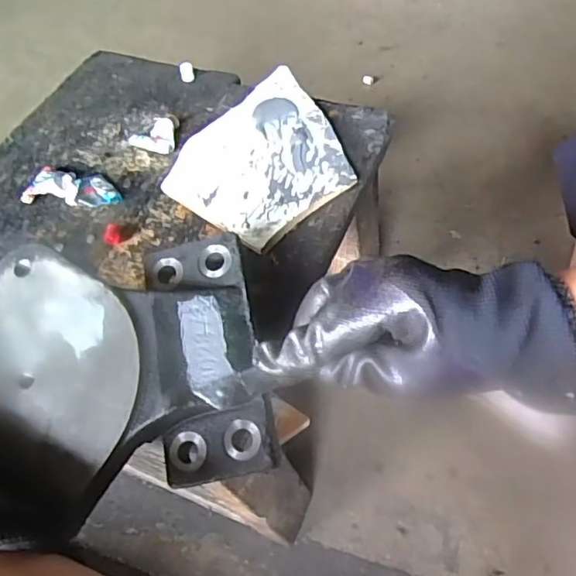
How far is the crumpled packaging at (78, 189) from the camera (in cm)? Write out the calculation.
Edges: (21, 193), (123, 199)
True size ≈ 8.7 cm
Apparent size = √((123 - 21)² + (199 - 193)²) = 102 px
Focal length ≈ 570 px
Depth = focal length × true size / apparent size = 570 × 8.7 / 102 = 48.6 cm
